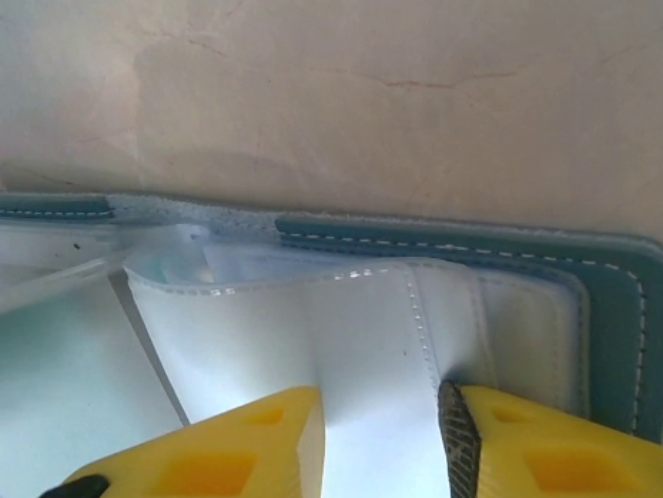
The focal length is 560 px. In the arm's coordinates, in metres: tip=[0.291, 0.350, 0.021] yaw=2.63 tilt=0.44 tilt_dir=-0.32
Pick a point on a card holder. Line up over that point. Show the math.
Card holder: at (613, 273)
Where the gripper would land: (389, 409)
Offset right in the picture ≈ 0.028 m
Offset up in the picture ≈ 0.034 m
Picture right, in the arm's axes = (cos(yaw), sin(yaw)) = (cos(2.63), sin(2.63)) = (-0.872, 0.490)
Picture up, in the arm's axes = (-sin(yaw), cos(yaw)) = (-0.490, -0.872)
Move = offset right · picture right + offset up · picture up = 0.028 · (-0.872, 0.490) + 0.034 · (-0.490, -0.872) = (-0.041, -0.016) m
New position = tip + move = (0.291, 0.350) + (-0.041, -0.016) = (0.250, 0.334) m
Distance to move = √((-0.041)² + (-0.016)²) = 0.044 m
Lined up before moving (within 0.02 m)? 0.044 ≥ 0.02, so no
